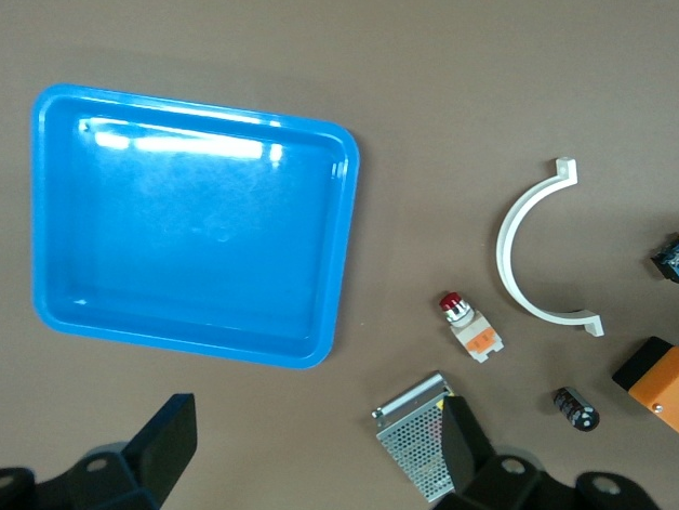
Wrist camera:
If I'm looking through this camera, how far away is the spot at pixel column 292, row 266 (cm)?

47.2 cm

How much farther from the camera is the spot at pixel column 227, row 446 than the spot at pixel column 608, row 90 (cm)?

9.1 cm

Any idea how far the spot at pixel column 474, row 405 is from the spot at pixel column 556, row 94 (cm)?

36.1 cm

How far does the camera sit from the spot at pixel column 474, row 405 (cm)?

50.0 cm

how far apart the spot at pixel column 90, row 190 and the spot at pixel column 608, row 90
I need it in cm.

56.3 cm

